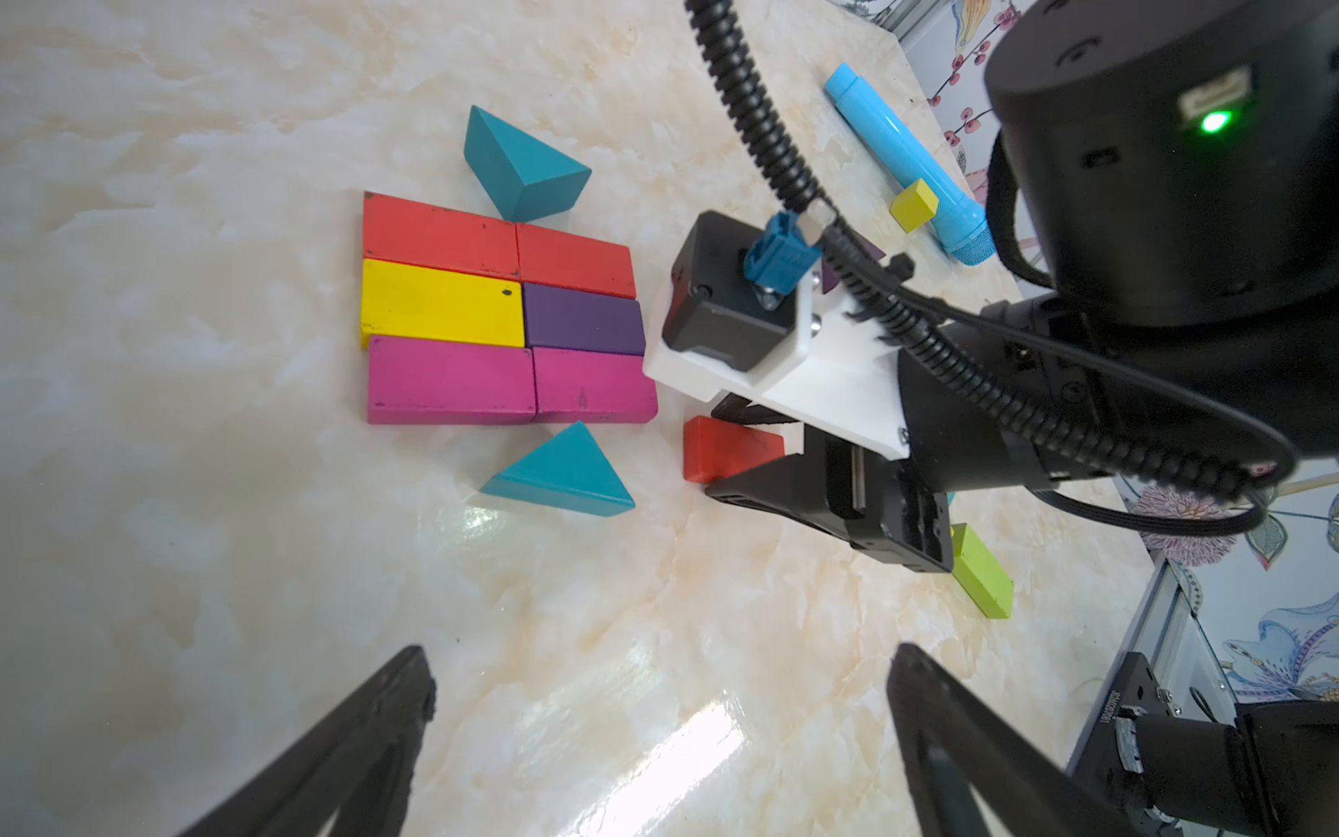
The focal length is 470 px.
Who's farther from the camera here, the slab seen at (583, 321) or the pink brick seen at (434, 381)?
The slab
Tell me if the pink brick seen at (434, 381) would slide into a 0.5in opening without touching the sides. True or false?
False
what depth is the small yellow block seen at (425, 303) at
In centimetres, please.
18.6cm
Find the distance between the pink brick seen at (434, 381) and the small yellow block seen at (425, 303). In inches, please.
1.2in
